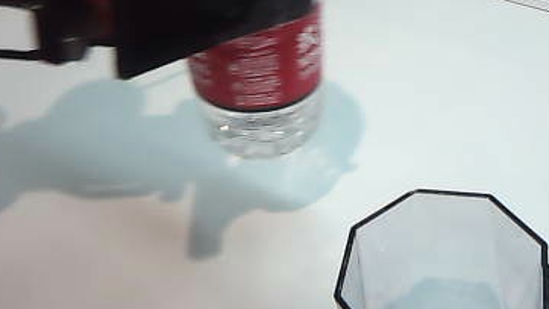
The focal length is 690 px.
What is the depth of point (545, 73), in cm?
48.8
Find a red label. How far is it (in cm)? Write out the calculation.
Location: (263, 71)
Edge pixels: (200, 96), (321, 47)
Apparent size = sqrt((321 - 200)**2 + (96 - 47)**2) = 131 px
Real size ~ 6.4 cm
Distance from the camera = focal length * real size / apparent size = 690 * 6.4 / 131 = 33.7 cm
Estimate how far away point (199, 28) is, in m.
0.28
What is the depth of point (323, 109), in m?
0.48
